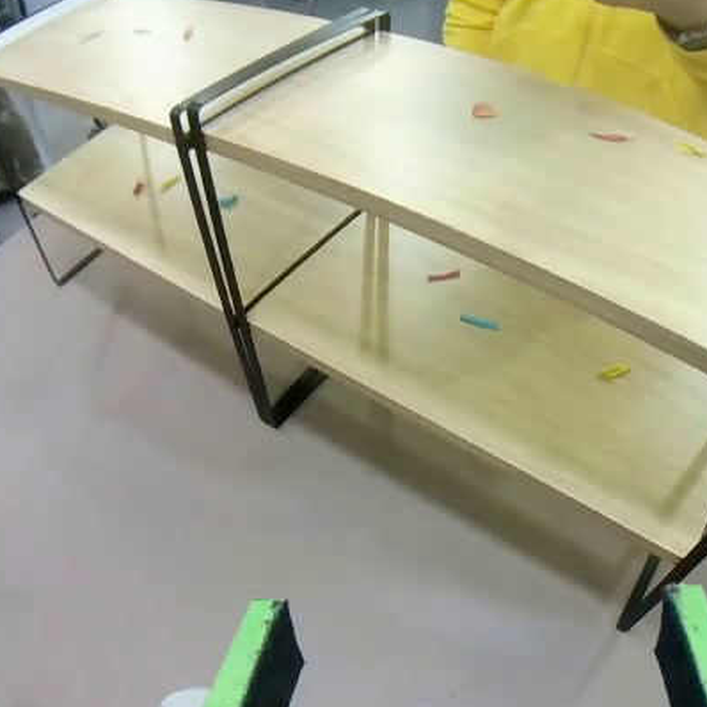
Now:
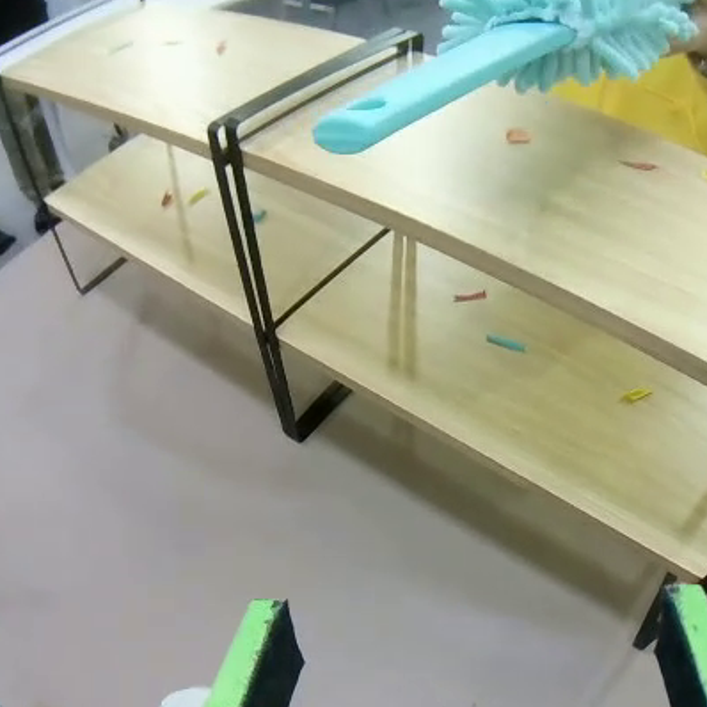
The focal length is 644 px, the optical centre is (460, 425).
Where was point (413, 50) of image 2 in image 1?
[380, 30]
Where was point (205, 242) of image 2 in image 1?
[176, 229]
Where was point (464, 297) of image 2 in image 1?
[437, 277]
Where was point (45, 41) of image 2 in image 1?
[16, 33]
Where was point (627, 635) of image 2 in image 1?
[610, 616]
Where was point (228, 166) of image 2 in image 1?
[191, 150]
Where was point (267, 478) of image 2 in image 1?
[245, 466]
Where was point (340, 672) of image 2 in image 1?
[321, 660]
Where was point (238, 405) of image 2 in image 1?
[216, 394]
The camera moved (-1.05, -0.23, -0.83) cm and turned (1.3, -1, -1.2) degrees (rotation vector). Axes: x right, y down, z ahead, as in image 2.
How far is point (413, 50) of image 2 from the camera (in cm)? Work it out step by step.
Same point in image 1: (380, 30)
Lens distortion: too large to triangulate
Estimated depth ≈ 46.7 cm
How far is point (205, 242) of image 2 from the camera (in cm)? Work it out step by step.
Same point in image 1: (176, 229)
Lens distortion: too large to triangulate
Estimated depth ≈ 59.3 cm
